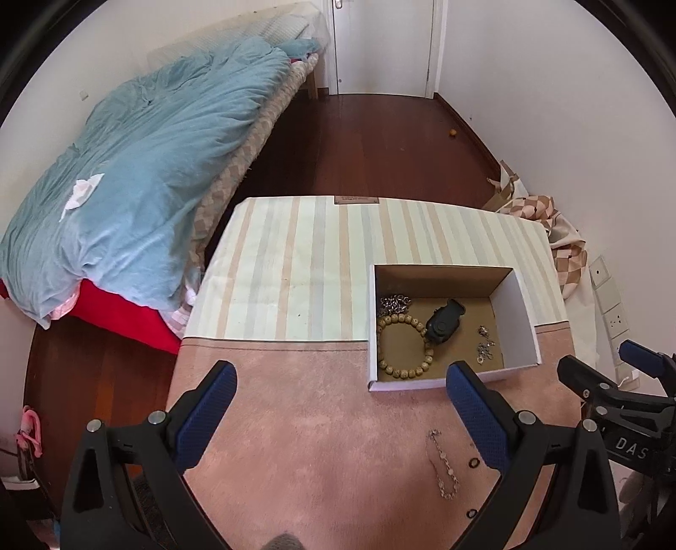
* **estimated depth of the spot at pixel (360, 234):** 38.2 centimetres
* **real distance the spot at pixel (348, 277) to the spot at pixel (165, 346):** 48.6 centimetres
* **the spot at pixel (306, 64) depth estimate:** 112.7 centimetres
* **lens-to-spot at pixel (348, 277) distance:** 34.5 centimetres
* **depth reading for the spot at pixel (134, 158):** 29.9 centimetres
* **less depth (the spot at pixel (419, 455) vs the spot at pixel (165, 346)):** the spot at pixel (419, 455)
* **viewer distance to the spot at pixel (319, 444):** 24.1 centimetres
